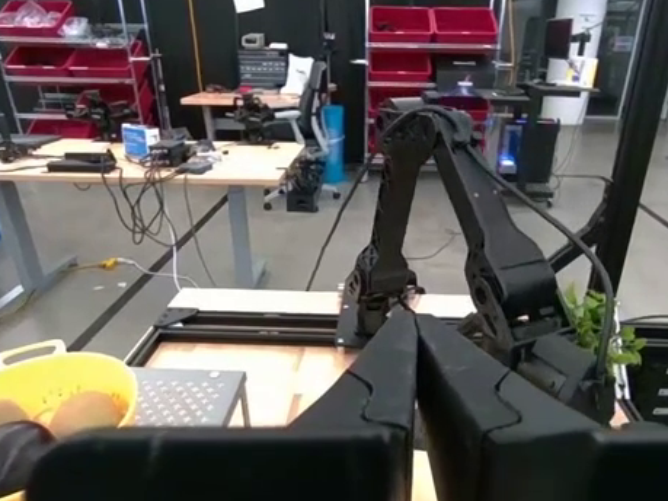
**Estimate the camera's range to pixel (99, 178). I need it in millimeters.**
That's 2043 millimeters.

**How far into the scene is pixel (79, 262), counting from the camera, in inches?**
It's 120.7 inches away.

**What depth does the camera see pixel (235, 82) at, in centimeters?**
482.3 centimeters.

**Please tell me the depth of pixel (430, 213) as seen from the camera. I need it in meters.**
3.888 meters, roughly.

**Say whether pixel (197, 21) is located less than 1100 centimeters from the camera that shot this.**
Yes.

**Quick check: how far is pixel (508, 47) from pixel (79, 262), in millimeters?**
About 3938 millimeters.

